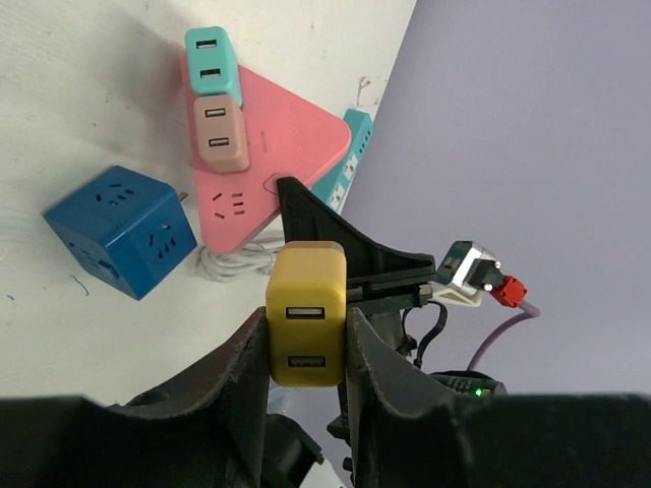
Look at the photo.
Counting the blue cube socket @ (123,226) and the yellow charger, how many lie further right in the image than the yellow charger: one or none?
none

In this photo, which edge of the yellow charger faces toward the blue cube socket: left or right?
left

